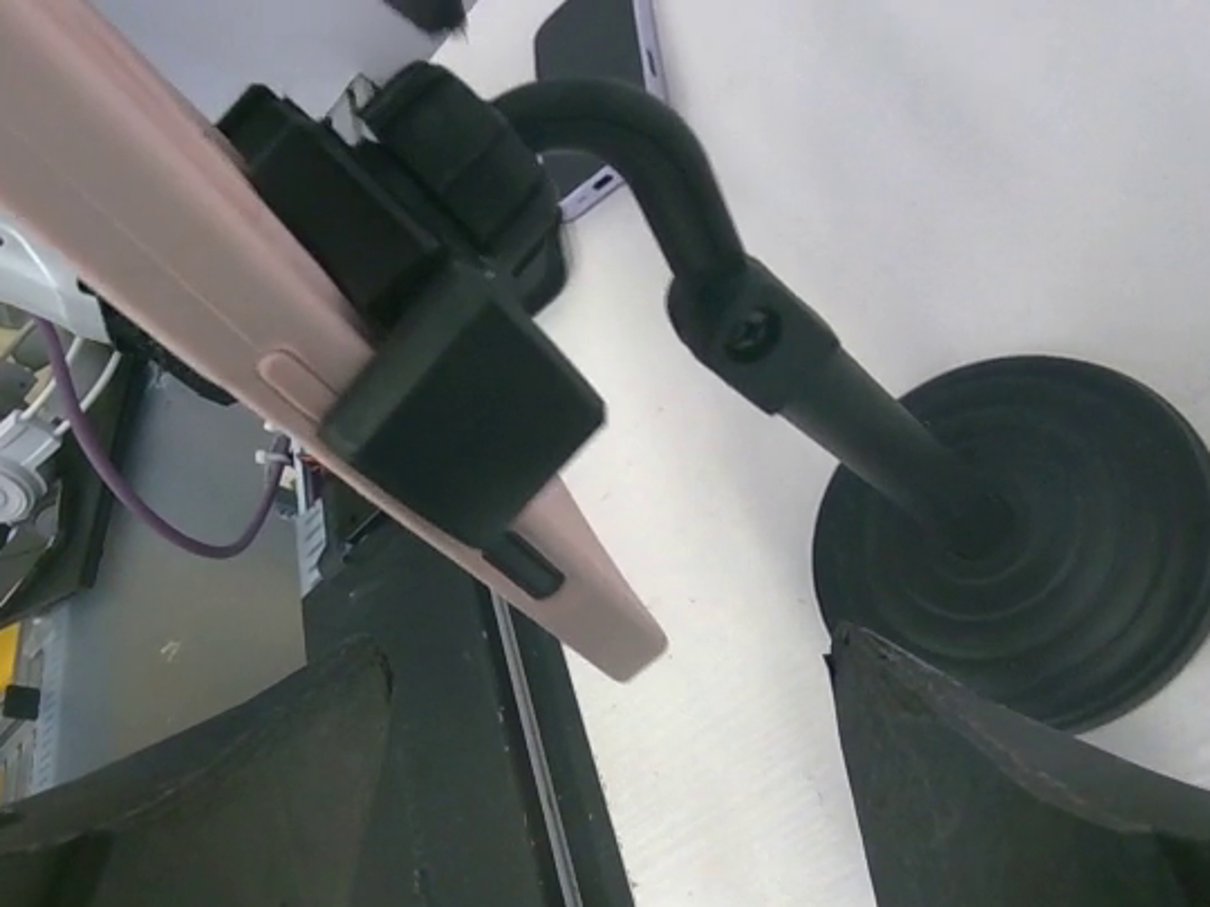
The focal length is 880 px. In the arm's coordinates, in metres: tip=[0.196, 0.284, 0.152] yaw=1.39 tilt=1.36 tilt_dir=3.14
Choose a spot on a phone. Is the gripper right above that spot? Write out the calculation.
Phone: pixel (594, 39)
Spot straight below the gripper: (610, 652)
Offset right in the picture: about -0.111 m
Offset up in the picture: about 0.378 m
Picture right, in the arm's axes = (cos(yaw), sin(yaw)) = (cos(1.39), sin(1.39)) = (0.180, 0.984)
Picture up, in the arm's axes = (-sin(yaw), cos(yaw)) = (-0.984, 0.180)
Move = offset right * picture right + offset up * picture up = -0.111 * (0.180, 0.984) + 0.378 * (-0.984, 0.180) = (-0.392, -0.041) m
New position = tip + move = (0.196, 0.284) + (-0.392, -0.041) = (-0.196, 0.243) m
Distance to move = sqrt((-0.392)^2 + (-0.041)^2) = 0.394 m
Lined up (within 0.02 m)? 0.394 >= 0.02, so no
